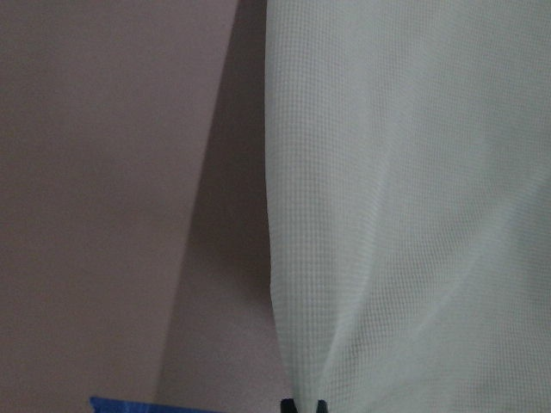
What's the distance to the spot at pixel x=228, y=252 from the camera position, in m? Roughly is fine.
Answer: 0.22 m
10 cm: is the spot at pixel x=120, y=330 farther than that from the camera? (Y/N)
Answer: Y
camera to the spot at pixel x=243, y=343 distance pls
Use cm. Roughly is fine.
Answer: 22 cm
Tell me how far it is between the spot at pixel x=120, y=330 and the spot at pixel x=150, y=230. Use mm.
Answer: 54 mm
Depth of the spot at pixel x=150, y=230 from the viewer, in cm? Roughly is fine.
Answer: 21 cm
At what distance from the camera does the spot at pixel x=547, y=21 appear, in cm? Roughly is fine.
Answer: 26 cm
